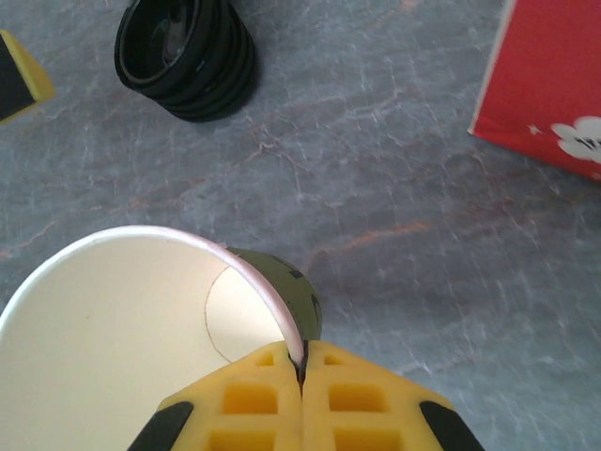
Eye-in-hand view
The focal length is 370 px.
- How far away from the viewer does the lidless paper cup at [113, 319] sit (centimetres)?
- approx. 12.4cm
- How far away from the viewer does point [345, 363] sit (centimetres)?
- approx. 7.8cm
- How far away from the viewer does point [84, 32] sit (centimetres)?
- approx. 38.4cm
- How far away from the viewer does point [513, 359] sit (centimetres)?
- approx. 20.2cm
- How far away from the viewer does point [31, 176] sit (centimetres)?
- approx. 36.4cm
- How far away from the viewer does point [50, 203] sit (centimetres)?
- approx. 34.8cm
